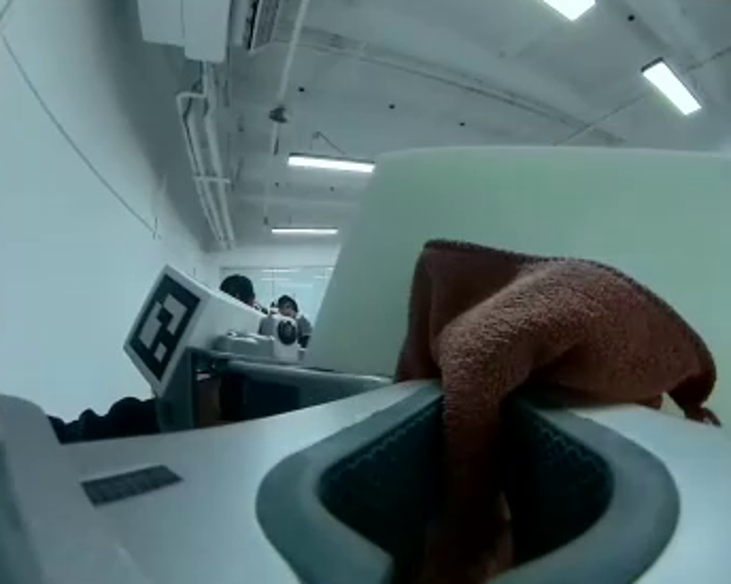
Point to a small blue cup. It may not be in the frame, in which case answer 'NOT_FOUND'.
NOT_FOUND
Where in the image do you see the cloth, and how far from the camera (in m)? It may not be in the frame, in which case answer 'NOT_FOUND'.
x=536, y=340, 0.08 m
